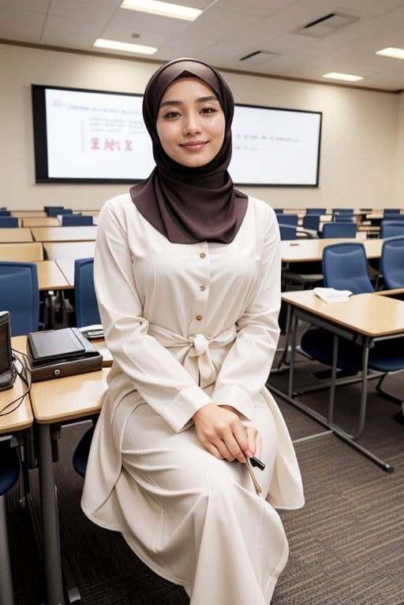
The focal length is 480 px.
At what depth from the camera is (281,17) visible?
6.21 meters

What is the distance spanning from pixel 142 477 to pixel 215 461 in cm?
22

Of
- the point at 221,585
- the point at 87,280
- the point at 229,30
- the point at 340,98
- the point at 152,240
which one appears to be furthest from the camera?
the point at 340,98

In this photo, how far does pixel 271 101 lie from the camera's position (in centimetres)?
950

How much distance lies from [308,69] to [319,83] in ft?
3.69

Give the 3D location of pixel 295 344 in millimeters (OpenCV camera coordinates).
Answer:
(582, 263, 3004)

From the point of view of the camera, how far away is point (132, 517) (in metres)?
1.24

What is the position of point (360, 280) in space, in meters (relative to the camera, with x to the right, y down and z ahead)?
(1.08, -0.15, 3.29)

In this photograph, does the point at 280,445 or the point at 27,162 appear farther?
the point at 27,162

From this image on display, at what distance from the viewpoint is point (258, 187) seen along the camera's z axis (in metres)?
9.70

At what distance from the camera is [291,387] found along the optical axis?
9.81 ft

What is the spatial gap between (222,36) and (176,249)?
679cm

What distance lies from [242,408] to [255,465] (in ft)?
0.55

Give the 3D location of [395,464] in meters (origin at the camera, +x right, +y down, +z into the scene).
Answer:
(0.94, 0.79, 2.34)

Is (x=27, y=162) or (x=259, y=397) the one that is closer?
(x=259, y=397)

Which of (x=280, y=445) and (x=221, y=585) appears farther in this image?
(x=280, y=445)

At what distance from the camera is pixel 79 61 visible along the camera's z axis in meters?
7.80

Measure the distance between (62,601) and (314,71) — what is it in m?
9.56

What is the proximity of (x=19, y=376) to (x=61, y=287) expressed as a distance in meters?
1.31

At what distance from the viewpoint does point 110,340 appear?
1.35m

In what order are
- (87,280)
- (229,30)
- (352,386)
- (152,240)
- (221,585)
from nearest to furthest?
1. (221,585)
2. (152,240)
3. (87,280)
4. (352,386)
5. (229,30)

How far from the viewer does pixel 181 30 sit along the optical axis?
266 inches

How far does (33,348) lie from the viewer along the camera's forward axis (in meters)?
1.55
